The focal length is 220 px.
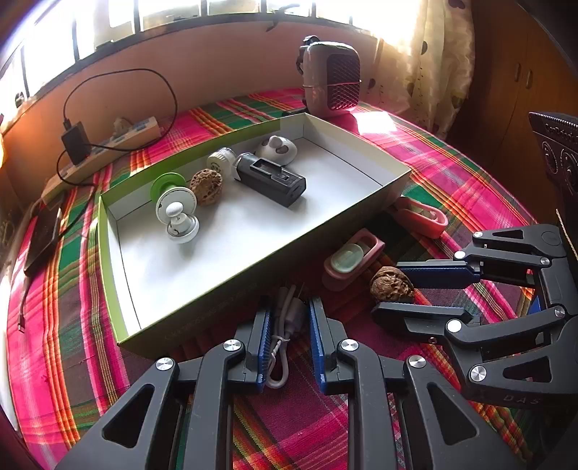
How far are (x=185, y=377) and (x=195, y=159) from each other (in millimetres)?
190

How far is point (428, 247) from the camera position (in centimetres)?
15.9

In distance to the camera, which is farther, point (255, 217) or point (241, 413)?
point (255, 217)

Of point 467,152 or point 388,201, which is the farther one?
point 467,152

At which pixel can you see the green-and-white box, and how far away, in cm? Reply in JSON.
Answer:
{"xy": [231, 286], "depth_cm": 10.4}

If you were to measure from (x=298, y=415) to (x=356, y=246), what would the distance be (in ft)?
0.33

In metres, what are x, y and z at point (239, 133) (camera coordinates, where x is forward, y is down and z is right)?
(0.203, -0.114, -0.050)

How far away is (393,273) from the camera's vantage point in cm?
11.7

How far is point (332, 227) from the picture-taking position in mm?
132

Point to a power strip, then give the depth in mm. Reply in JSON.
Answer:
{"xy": [113, 155], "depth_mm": 254}

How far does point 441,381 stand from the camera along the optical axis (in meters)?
0.05

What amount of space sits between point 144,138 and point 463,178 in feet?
1.61

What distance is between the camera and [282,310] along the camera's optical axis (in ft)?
0.37

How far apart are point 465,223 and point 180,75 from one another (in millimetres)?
544

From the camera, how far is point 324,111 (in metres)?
0.30

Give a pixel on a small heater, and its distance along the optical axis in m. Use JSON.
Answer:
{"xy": [332, 80], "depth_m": 0.258}

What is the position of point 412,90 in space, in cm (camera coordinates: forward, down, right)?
(51.2, -50.5, 40.2)

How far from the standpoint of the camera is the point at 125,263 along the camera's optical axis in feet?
0.46

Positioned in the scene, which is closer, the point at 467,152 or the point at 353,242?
the point at 353,242

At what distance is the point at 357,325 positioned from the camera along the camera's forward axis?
123mm
